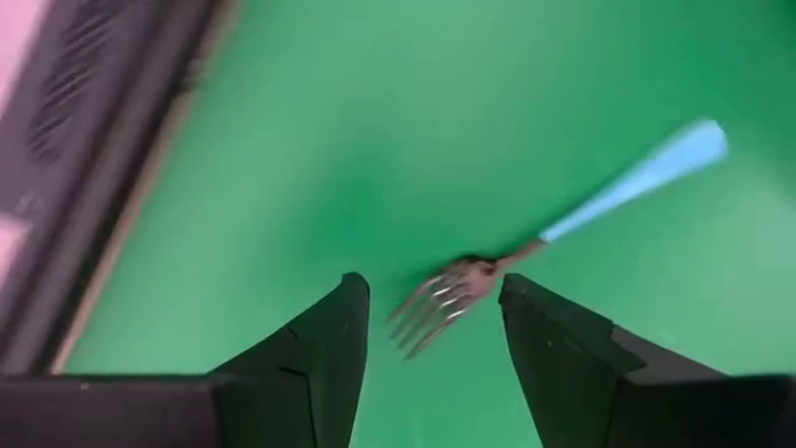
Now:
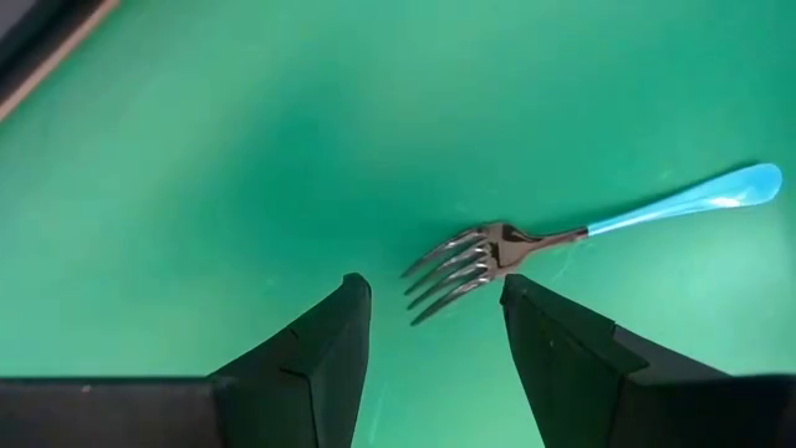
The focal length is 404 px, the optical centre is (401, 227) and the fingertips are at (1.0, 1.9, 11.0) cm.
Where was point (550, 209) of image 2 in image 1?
[506, 230]
